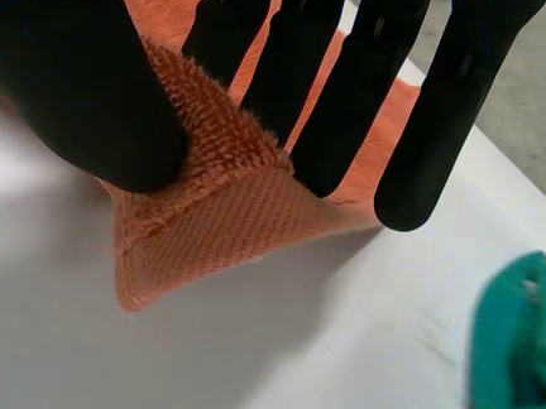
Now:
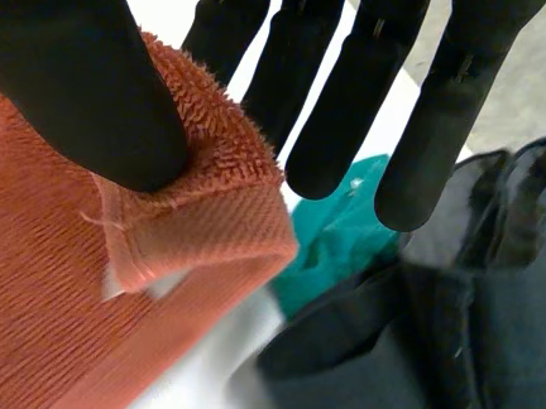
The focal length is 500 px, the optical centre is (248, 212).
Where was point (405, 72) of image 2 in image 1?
[519, 165]
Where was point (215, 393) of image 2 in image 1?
out of view
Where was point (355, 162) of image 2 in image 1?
[512, 261]
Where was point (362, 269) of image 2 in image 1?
out of view
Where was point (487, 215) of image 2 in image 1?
out of view
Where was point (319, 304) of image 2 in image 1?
out of view
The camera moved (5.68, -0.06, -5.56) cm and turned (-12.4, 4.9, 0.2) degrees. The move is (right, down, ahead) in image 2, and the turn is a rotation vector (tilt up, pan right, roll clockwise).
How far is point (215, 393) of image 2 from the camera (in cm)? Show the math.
Match in image 1: out of view, so can't triangulate
Depth ~ 20.9 cm
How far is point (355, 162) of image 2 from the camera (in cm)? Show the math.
Match in image 1: (512, 261)
Lens distortion: small
With the camera's turn undone = (512, 261) rotated by (12.4, -4.9, -0.2) degrees = (460, 152)
Disparity in x = 460 - 355 = 105 px
Pixels from centre = 460 - 248 = 212 px
Depth = (focal length * move right - pixels from centre * move ahead) / disparity = (500 * 5.68 - 212 * (-5.56)) / 105 = (2840 - (-1178.72)) / 105 = 4018.72 / 105 = 38.3 cm
